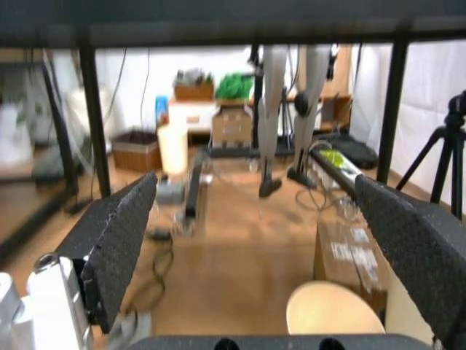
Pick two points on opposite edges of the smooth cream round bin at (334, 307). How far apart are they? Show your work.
True size ≈ 20.9 cm
Opposite edges: (287, 308), (369, 307)
Size in pixels = √((369 − 287)² + (308 − 307)²) = 82 px
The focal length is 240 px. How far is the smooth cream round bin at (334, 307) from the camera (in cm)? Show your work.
Distance = focal length × true size / size in pixels = 240 × 20.9 / 82 = 61.2 cm
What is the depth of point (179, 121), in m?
2.305
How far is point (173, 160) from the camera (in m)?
1.884
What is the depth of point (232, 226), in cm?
138.8
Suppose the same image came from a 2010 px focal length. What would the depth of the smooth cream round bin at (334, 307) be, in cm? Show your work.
Distance = focal length × true size / size in pixels = 2010 × 20.9 / 82 = 512.3 cm
